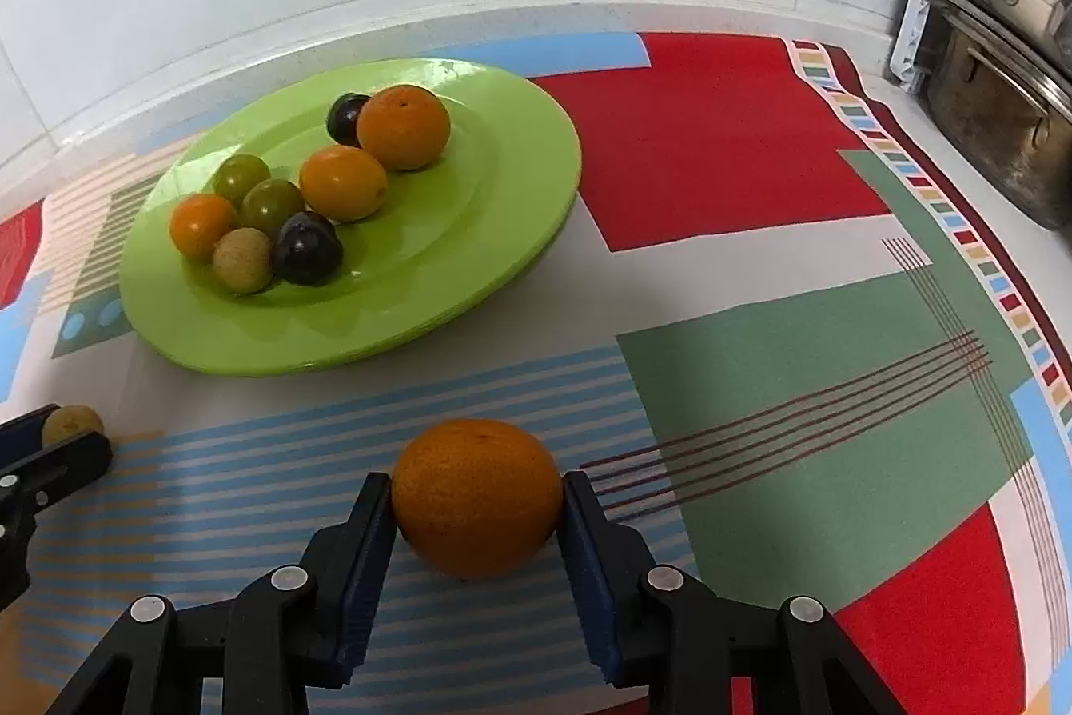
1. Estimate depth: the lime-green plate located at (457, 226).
approx. 18.4 centimeters
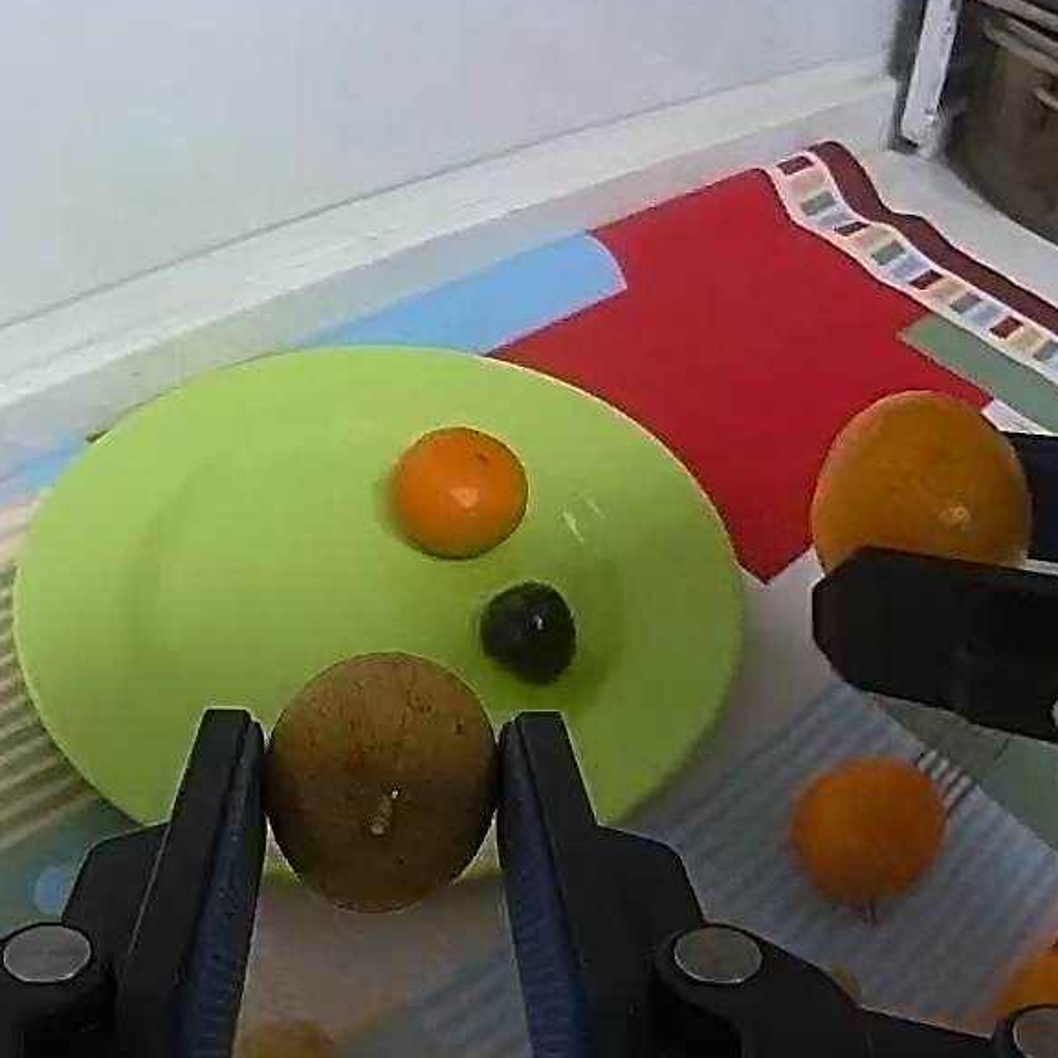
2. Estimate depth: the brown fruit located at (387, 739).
approx. 11.3 centimeters
